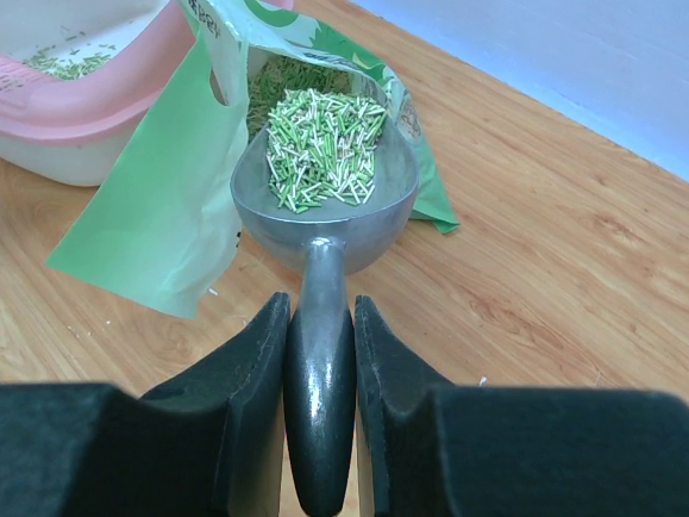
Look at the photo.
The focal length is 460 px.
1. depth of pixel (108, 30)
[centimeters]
57.5 cm
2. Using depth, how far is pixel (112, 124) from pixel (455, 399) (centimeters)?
38.3 cm
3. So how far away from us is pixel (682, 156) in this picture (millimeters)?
560 mm
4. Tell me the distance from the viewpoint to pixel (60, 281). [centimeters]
35.8 cm
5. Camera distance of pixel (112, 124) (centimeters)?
35.0 cm
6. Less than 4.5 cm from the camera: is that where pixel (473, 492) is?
Yes
